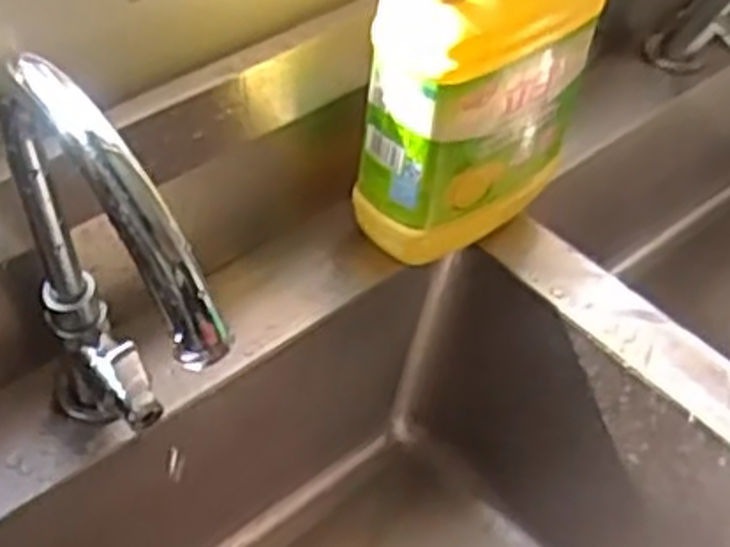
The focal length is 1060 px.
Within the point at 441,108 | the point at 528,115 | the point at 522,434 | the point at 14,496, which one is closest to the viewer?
the point at 14,496

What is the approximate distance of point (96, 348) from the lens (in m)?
0.545

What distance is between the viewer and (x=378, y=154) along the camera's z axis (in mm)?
644

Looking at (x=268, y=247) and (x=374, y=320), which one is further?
(x=374, y=320)

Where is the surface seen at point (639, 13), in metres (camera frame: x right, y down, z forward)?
(0.229, -0.221, 0.931)

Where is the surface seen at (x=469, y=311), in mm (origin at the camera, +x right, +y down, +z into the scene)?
(81, 29, 873)

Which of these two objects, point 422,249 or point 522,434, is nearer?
point 422,249

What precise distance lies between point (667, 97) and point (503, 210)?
252mm

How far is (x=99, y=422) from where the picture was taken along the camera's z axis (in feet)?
1.934

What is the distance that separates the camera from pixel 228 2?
639mm

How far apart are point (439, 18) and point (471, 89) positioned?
5.1cm

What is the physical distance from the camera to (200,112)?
0.586 metres

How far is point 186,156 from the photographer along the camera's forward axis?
1.952ft

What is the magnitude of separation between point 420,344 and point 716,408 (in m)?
0.256

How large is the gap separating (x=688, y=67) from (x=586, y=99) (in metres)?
0.096

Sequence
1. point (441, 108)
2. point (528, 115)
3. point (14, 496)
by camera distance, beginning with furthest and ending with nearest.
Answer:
point (528, 115), point (441, 108), point (14, 496)

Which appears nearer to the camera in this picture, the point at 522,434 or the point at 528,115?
the point at 528,115

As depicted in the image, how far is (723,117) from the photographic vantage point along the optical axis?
1.137 m

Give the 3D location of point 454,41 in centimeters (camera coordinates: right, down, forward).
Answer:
(4.6, -12.3, 56.9)

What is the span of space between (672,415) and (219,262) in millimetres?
292

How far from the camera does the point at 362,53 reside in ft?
2.145

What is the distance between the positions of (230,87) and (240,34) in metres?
0.076

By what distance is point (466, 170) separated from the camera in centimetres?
65.5
